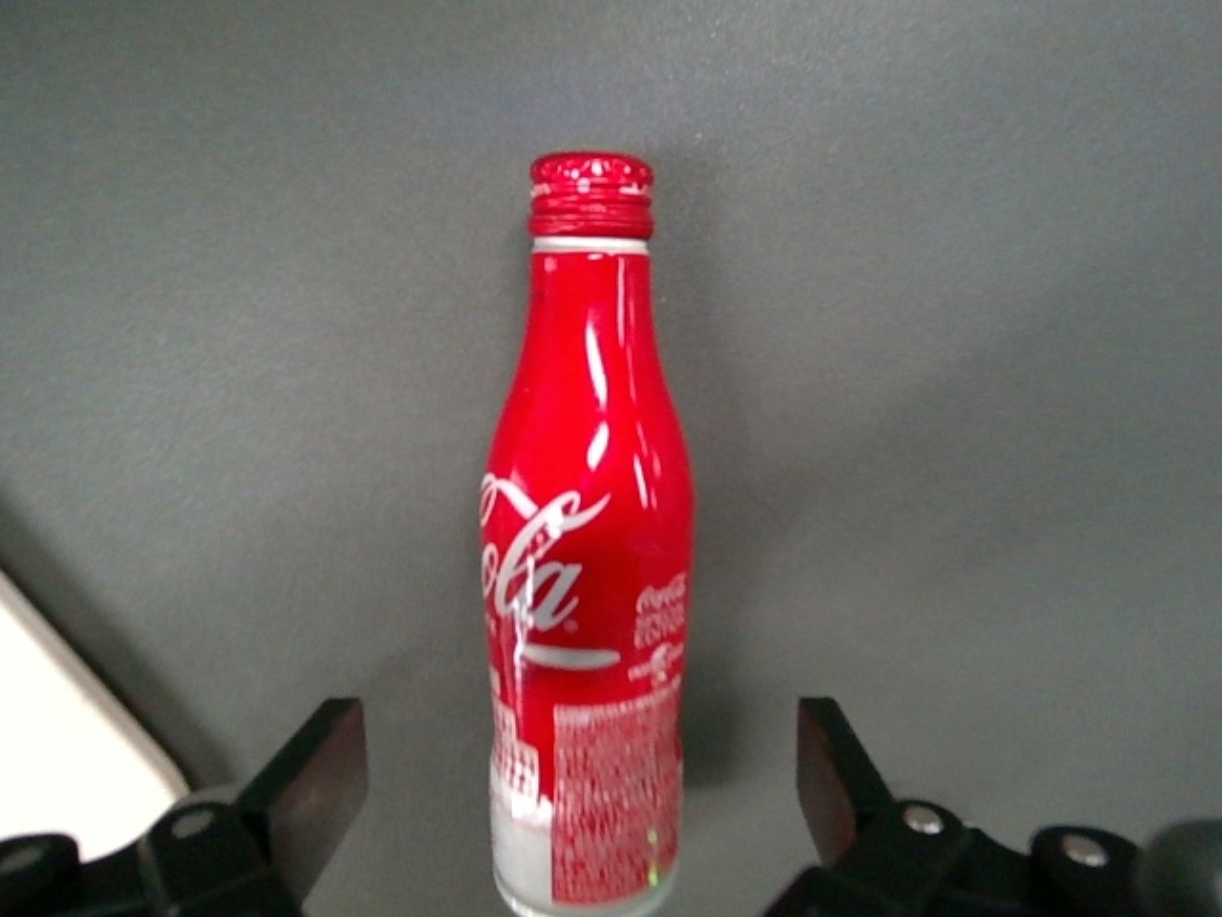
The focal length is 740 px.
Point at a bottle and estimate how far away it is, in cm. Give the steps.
Pixel: (590, 593)
Endpoints: (482, 533), (694, 533)
Size in the image = 694 - 482 = 212 px
Real size ~ 4.8 cm
Distance = focal length * real size / size in the image = 740 * 4.8 / 212 = 16.8 cm
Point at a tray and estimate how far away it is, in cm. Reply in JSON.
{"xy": [56, 747], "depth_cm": 21.7}
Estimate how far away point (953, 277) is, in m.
0.197
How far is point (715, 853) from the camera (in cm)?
23.5
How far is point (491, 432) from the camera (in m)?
0.203
